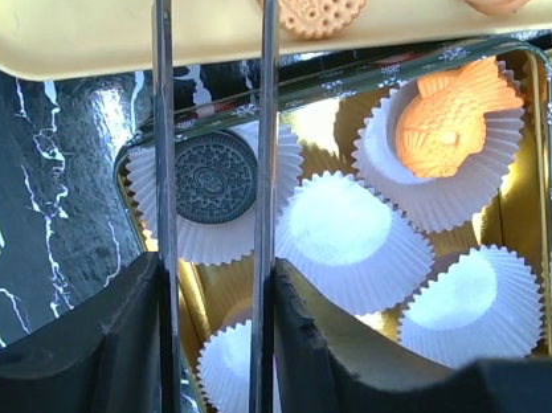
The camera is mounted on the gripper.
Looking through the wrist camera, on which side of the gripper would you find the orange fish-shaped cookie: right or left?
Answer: right
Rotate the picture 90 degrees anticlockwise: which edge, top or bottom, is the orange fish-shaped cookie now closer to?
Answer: top
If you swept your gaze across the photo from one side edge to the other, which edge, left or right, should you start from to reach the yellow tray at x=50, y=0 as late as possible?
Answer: right
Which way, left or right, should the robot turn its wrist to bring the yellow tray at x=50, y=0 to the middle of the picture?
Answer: left
